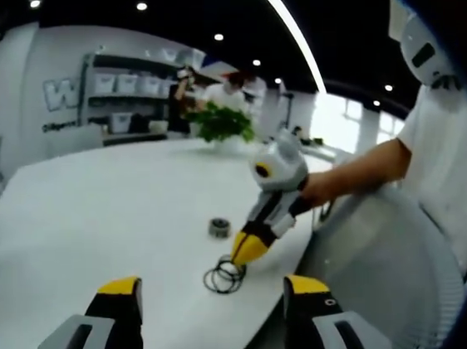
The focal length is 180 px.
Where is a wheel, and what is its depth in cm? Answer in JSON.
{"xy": [219, 228], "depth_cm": 31.9}
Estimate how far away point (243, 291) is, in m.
0.22
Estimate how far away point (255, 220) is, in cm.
25.6
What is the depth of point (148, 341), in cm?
13.7
